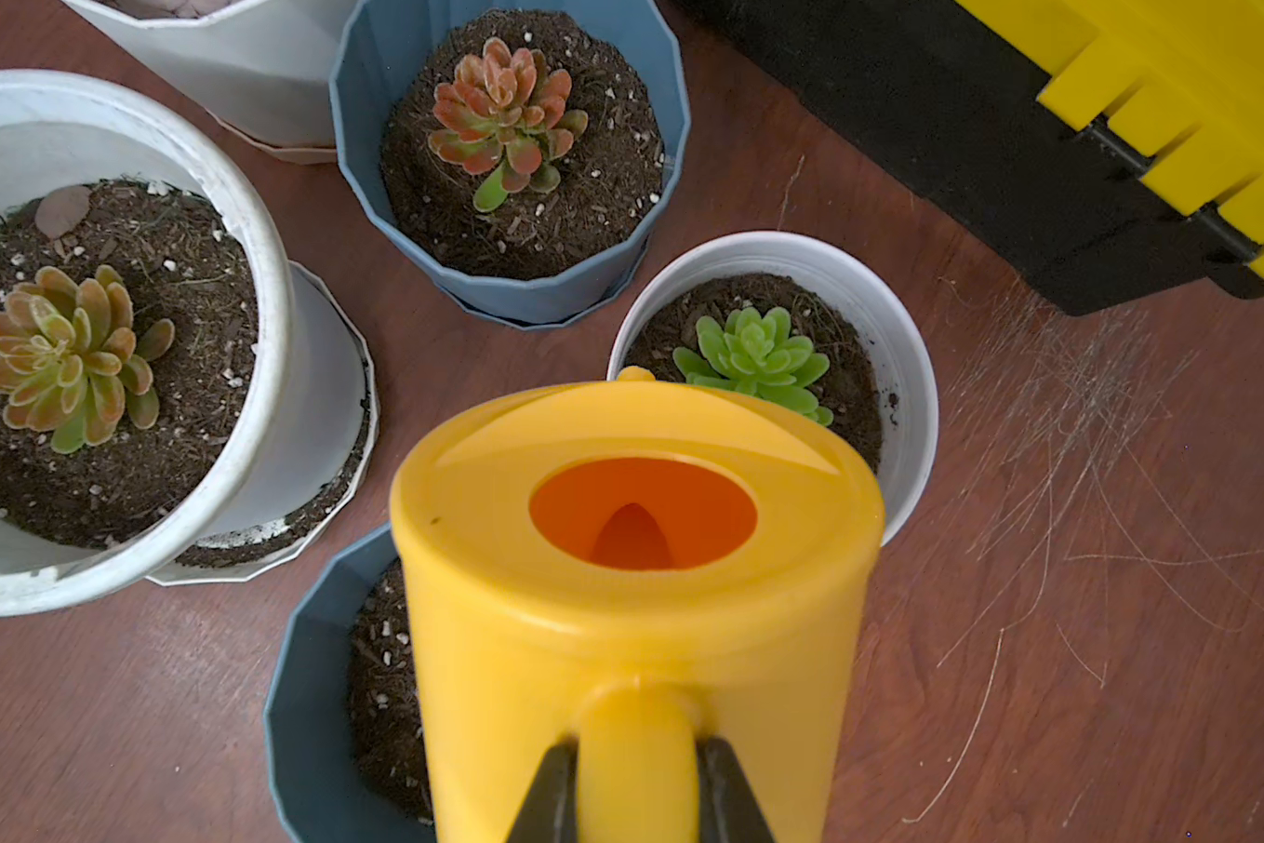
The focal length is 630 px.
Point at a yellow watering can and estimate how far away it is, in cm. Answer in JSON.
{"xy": [624, 600], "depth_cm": 7.5}
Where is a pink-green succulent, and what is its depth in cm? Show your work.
Position in the image: (72, 359)
Endpoints: (48, 267), (108, 439)
Apparent size = √((108 − 48)² + (439 − 267)²) = 182 px
Real size ≈ 6.4 cm
Distance from the camera = focal length × real size ÷ apparent size = 630 × 6.4 ÷ 182 = 22.2 cm
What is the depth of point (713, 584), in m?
0.080
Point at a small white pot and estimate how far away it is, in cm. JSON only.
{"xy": [760, 251], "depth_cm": 26.1}
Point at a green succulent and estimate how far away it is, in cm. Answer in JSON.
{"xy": [754, 359], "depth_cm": 25.3}
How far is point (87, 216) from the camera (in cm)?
25.1
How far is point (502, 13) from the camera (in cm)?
28.0
